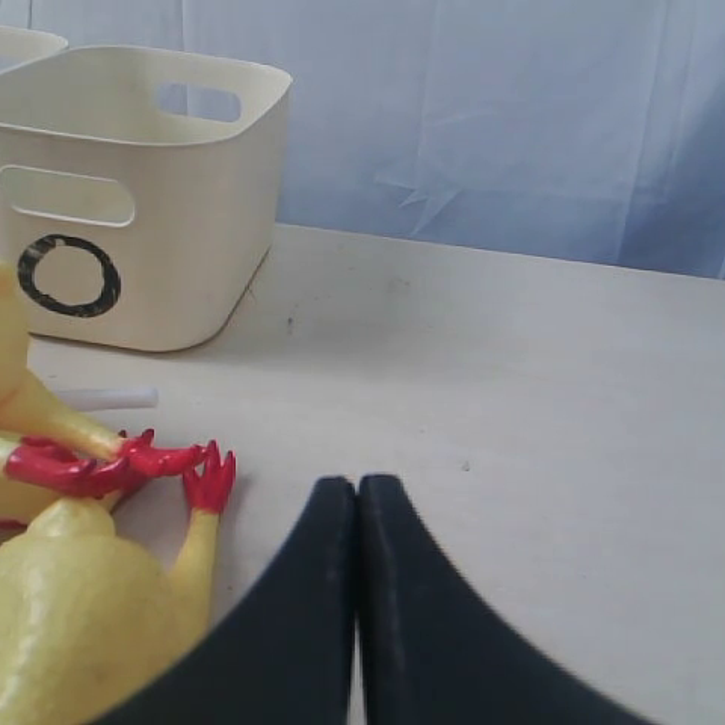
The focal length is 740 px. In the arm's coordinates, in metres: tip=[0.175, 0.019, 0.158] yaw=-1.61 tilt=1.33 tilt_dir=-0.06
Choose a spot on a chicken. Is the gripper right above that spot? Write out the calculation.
Chicken: pixel (73, 618)
Where the gripper would land: below the image
Offset right in the image: about -0.074 m
Offset up in the image: about 0.060 m
Image right, in the arm's axes = (cos(yaw), sin(yaw)) = (cos(-1.61), sin(-1.61)) = (-0.039, -0.999)
Image up, in the arm's axes = (-sin(yaw), cos(yaw)) = (0.999, -0.039)
Move = offset right * image right + offset up * image up = -0.074 * (-0.039, -0.999) + 0.060 * (0.999, -0.039) = (0.063, 0.072) m
Goal = tip + move = (0.175, 0.019) + (0.063, 0.072) = (0.238, 0.091) m
Length of the move = sqrt(0.063^2 + 0.072^2) = 0.096 m
Lined up (within 0.02 m)? 0.096 >= 0.02, so no
